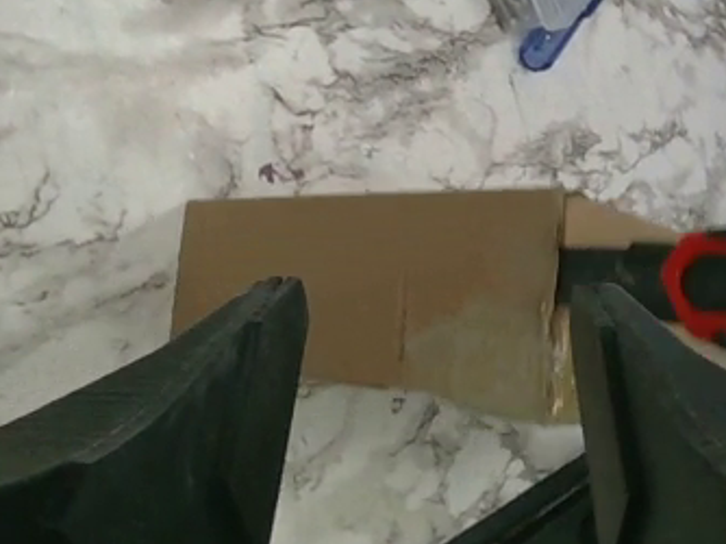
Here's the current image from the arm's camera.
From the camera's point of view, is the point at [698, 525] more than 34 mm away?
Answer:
yes
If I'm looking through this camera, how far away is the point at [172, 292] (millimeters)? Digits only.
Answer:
354
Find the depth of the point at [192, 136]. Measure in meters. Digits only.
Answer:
0.358
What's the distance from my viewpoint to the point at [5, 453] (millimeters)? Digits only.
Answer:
80
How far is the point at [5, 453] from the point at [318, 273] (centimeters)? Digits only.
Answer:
21.2
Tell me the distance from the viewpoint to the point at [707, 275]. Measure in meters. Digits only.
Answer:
0.188
